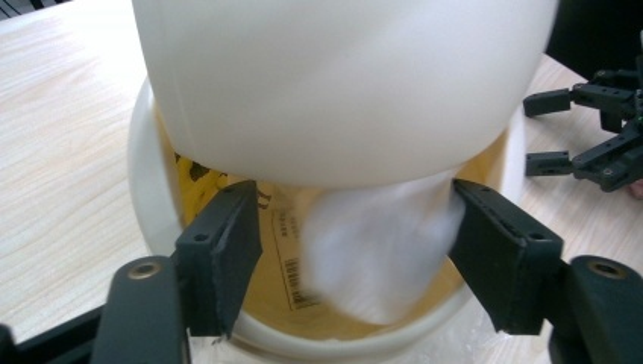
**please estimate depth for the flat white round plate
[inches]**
not found

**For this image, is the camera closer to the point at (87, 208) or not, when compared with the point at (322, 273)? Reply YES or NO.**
NO

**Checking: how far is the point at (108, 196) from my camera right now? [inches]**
9.7 inches

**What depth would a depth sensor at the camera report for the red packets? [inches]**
not found

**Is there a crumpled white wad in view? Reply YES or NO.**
YES

